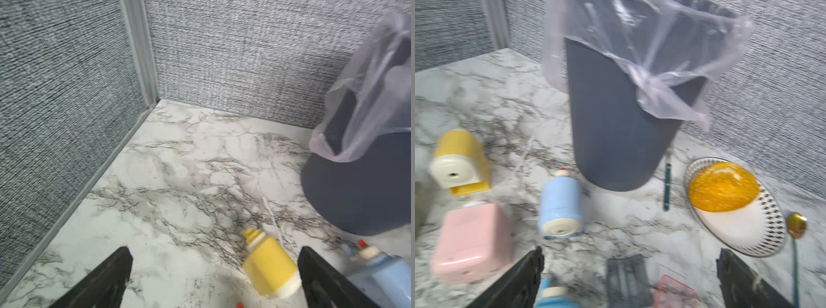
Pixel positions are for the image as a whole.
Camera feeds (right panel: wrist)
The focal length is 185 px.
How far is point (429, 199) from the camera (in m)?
0.290
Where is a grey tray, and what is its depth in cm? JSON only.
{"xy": [628, 282], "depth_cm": 27.4}
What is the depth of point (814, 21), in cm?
32.5
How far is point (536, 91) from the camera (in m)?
0.543
